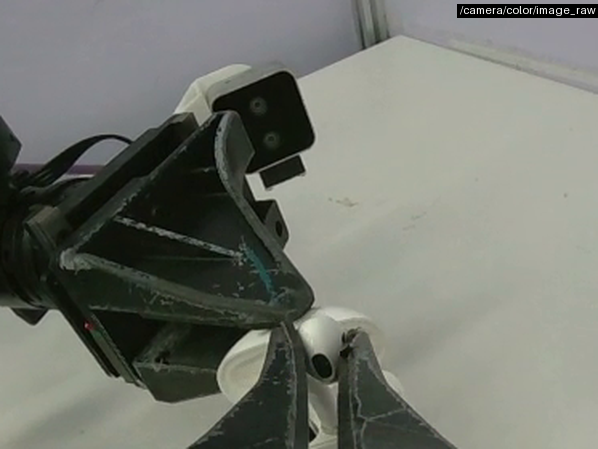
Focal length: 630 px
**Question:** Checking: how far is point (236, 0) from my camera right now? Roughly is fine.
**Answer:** ~74 cm

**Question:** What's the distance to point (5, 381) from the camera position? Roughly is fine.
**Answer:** ~44 cm

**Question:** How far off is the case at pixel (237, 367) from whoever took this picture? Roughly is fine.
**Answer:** ~17 cm

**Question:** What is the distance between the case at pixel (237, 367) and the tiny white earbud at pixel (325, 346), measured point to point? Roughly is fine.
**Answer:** ~5 cm

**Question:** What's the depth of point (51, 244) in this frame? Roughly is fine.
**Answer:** ~20 cm

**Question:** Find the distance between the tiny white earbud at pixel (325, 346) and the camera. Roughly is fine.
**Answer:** ~13 cm

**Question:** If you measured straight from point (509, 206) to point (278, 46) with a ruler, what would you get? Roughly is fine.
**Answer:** ~42 cm

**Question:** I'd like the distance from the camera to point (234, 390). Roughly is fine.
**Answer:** ~17 cm

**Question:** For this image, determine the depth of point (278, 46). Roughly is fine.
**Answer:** ~79 cm

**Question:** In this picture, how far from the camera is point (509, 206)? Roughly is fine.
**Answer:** ~47 cm

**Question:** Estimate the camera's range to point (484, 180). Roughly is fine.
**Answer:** ~50 cm

